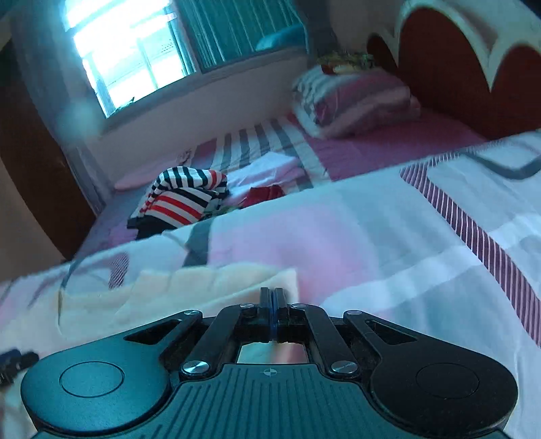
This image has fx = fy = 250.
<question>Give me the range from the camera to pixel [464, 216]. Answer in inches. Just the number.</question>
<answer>6.5</answer>
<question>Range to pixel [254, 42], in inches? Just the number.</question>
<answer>53.4</answer>
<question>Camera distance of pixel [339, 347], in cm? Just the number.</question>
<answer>6.6</answer>
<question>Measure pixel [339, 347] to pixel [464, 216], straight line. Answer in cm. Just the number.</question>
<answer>18.0</answer>
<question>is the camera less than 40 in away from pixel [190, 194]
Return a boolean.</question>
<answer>True</answer>
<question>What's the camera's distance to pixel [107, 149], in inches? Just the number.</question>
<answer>58.8</answer>
